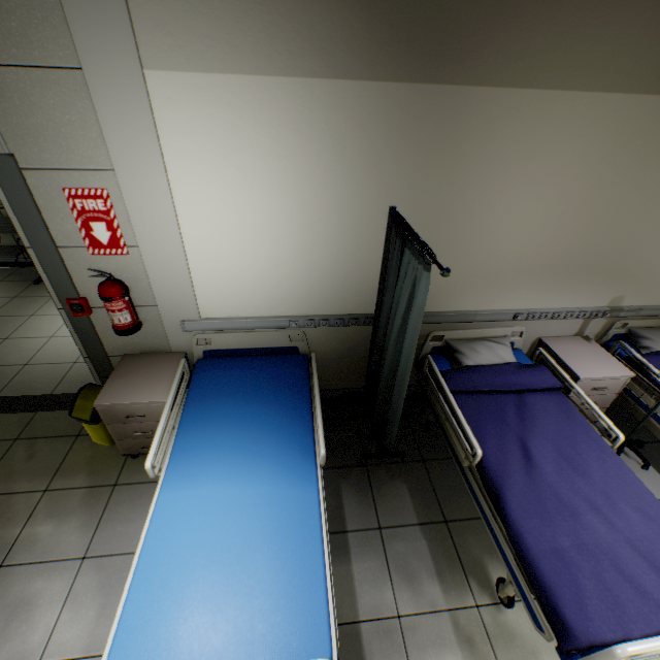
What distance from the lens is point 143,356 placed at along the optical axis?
9.07ft

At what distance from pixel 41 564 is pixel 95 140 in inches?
106

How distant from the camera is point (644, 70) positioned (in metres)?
2.02

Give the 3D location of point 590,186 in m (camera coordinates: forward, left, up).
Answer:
(2.40, -1.90, 1.05)

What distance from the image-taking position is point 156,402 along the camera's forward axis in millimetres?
2391

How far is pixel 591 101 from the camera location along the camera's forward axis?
6.83 feet

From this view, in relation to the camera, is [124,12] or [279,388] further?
[279,388]

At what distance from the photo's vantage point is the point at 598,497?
78.6 inches

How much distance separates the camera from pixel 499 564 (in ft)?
7.35

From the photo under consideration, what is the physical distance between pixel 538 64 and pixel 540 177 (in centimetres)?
68

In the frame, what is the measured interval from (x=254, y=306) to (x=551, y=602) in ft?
8.27

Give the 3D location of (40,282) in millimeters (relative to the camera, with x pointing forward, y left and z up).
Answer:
(5059, 4434, 735)

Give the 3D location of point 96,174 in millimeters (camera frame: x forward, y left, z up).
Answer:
(2025, 1434, 953)

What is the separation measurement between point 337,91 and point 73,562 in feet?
11.1

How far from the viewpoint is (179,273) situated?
244 cm

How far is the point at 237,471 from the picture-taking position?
6.89ft

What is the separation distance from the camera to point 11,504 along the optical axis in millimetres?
2436

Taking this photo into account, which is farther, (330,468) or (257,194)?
(330,468)

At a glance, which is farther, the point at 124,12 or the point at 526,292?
the point at 526,292

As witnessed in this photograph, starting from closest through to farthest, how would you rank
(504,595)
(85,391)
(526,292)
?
(504,595)
(85,391)
(526,292)

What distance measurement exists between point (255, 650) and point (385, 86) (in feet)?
9.61

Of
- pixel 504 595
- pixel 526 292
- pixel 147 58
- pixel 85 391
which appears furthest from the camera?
pixel 526 292

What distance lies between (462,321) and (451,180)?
4.01 ft
